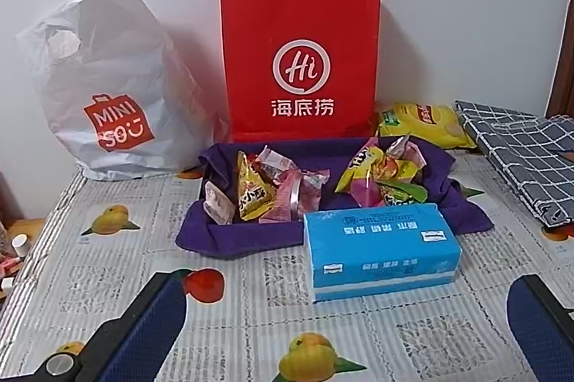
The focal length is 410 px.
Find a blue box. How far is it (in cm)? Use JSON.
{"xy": [362, 252], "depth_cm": 39.5}
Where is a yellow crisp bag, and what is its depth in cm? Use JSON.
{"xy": [437, 123], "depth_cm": 71.0}
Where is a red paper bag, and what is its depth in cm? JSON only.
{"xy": [299, 44], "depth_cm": 56.8}
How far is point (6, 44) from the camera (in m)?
0.533
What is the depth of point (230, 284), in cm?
42.0
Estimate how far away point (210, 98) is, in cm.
68.4
